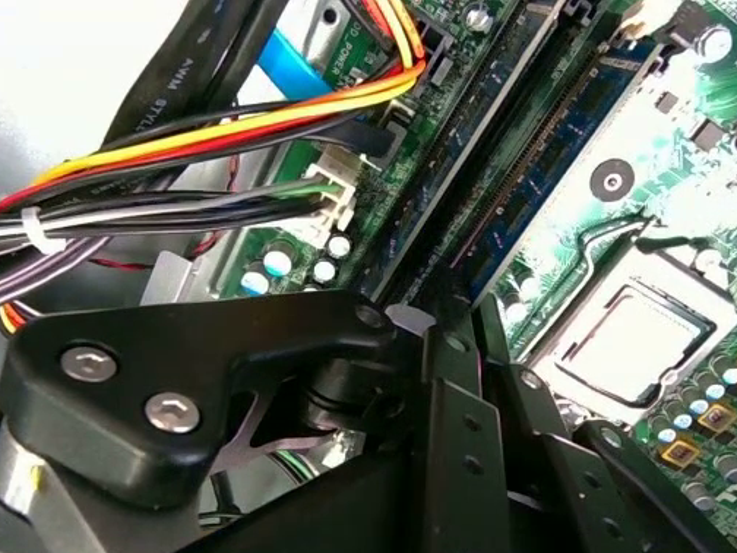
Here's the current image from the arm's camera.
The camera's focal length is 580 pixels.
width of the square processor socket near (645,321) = 5.5 centimetres.
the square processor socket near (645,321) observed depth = 17.6 centimetres.
